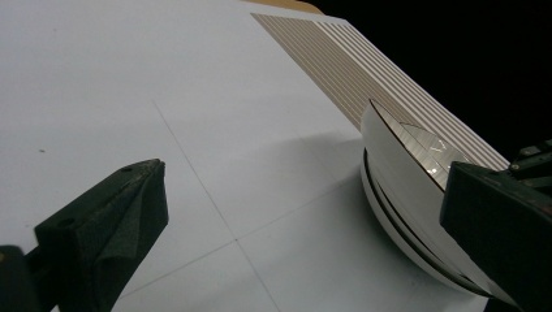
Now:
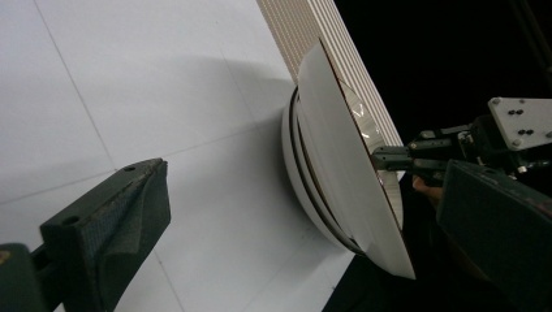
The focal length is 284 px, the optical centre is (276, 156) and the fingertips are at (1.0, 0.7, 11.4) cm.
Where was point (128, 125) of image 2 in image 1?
[238, 205]
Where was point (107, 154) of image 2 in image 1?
[228, 228]
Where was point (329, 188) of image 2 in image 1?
[417, 223]
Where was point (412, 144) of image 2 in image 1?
[513, 166]
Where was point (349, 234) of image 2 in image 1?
[456, 270]
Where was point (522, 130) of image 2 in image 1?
out of view
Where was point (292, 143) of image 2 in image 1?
[374, 192]
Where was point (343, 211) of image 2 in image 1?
[436, 244]
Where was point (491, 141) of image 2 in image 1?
out of view
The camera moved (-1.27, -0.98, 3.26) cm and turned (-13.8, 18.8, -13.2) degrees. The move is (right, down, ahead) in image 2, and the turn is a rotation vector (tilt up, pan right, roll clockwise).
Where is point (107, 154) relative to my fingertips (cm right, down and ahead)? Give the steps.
Match in image 1: (228, 228)
Lens distortion: small, but the parallax is too slight for a reliable depth
Depth ≈ 14.1 cm
Right of the camera = (x - centre x) * depth / focal length = (107 - 276) * 14.1 / 284 = -8.4 cm
Down from the camera = (y - centre y) * depth / focal length = (154 - 156) * 14.1 / 284 = -0.1 cm
From the fingertips = (right, down, depth) - fingertips = (-8.4, -0.1, 14.1) - (1.0, 0.7, 11.4) = (-9.4, -0.8, 2.7) cm
Between the fingers? no
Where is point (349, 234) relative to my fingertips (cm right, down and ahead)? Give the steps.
Match in image 1: (456, 270)
Lens distortion: small
Without the rotation = (456, 270) rotated by (13.8, -18.8, 13.2) degrees = (320, 209)
Shift in x = 320 - 349 = -29 px
Pixels from centre = 320 - 276 = 44 px
Depth = (focal length * move right - pixels from centre * move ahead) / shift = (284 * (-1.27) - 44 * 3.26) / (-29) = (-360.68 - 143.44) / (-29) = -504.12 / (-29) = 17.4 cm
Right of the camera = (x - centre x) * depth / focal length = (349 - 276) * 17.4 / 284 = 4.5 cm
Down from the camera = (y - centre y) * depth / focal length = (234 - 156) * 17.4 / 284 = 4.8 cm
From the fingertips = (right, down, depth) - fingertips = (4.5, 4.8, 17.4) - (1.0, 0.7, 11.4) = (3.5, 4.1, 6.0) cm
Between the fingers? no
